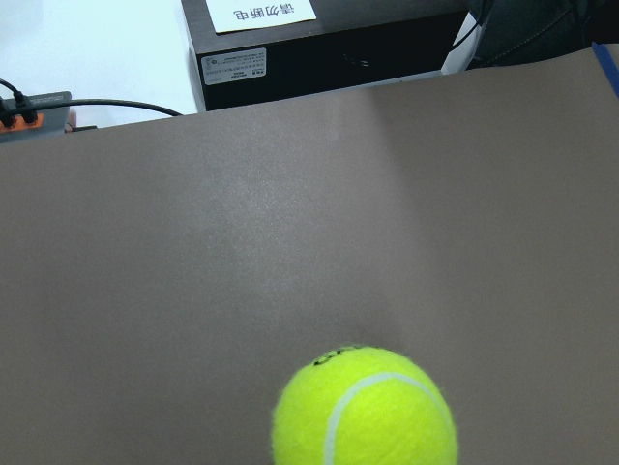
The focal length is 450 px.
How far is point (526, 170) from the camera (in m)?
0.269
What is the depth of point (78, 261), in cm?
22.4
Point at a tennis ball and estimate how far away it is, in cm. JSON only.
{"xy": [362, 406], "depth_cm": 14.2}
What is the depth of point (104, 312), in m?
0.216
